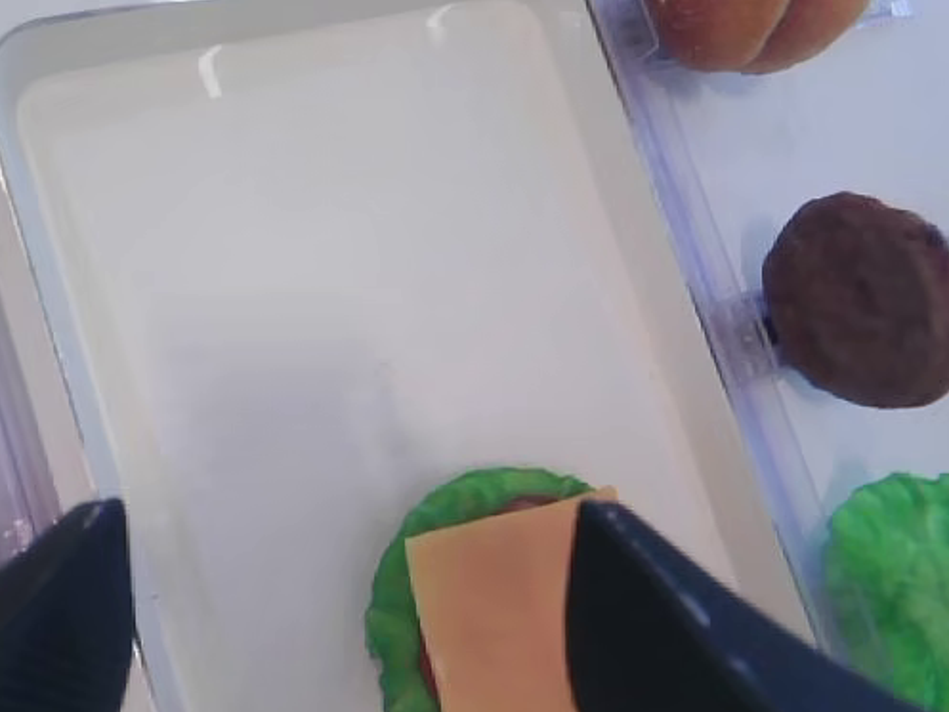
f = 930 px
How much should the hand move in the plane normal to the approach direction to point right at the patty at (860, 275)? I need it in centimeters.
right 20.0, down 4.7

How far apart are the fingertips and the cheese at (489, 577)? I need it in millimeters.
215

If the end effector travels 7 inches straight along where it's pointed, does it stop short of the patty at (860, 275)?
yes

